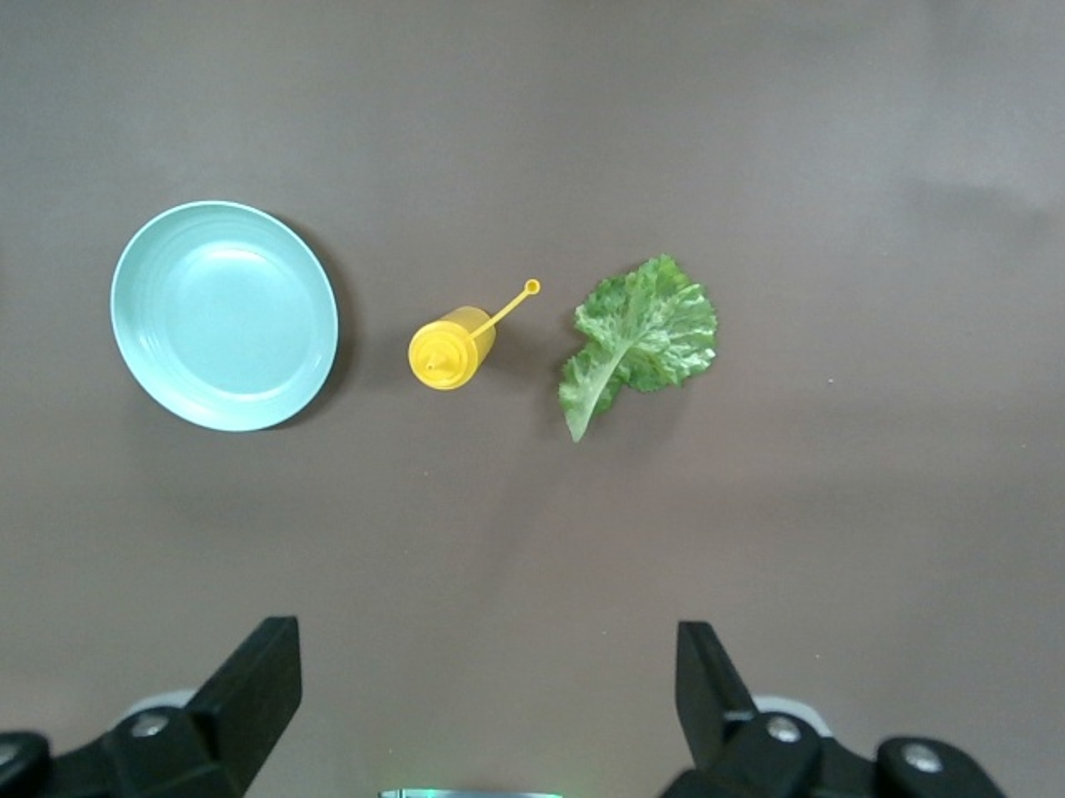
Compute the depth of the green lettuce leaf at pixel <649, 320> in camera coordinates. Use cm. It's roughly 55.7 cm from the lens.
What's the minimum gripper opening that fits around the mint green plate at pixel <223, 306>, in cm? 19.6 cm
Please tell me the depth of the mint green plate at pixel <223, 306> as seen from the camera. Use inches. 22.5 in or so.
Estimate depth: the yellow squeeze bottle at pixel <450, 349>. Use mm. Somewhere near 428 mm.
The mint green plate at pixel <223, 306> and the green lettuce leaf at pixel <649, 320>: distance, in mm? Around 378 mm, point to point.
